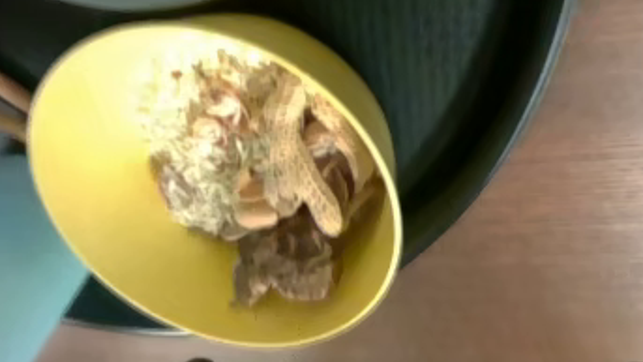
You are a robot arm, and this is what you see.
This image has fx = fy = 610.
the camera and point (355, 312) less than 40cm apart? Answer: Yes.
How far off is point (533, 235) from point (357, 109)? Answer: That's roughly 10.2cm.
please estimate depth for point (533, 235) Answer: About 22.9cm from the camera.
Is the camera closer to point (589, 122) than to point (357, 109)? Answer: No.
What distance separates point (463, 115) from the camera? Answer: 20.3cm from the camera.
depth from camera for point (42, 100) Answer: 18.8cm or so.
